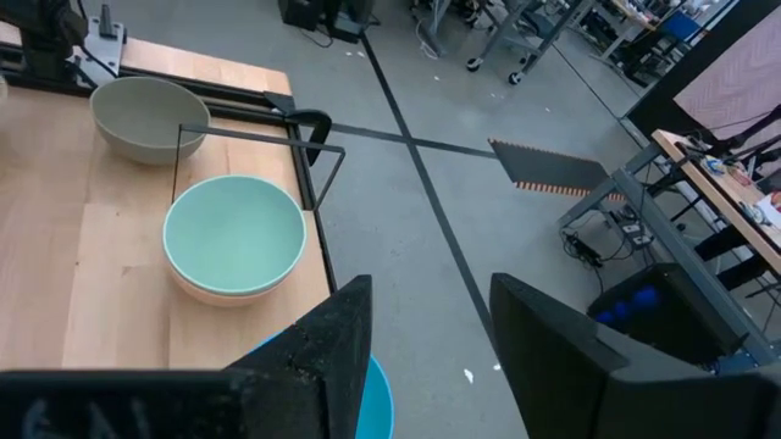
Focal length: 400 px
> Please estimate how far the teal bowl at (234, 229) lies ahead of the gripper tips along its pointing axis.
The teal bowl at (234, 229): 0.35 meters.
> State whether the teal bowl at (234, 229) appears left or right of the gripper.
Looks like left.
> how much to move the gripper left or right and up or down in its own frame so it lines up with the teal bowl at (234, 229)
The gripper should go 0.20 meters to the left and 0.12 meters down.
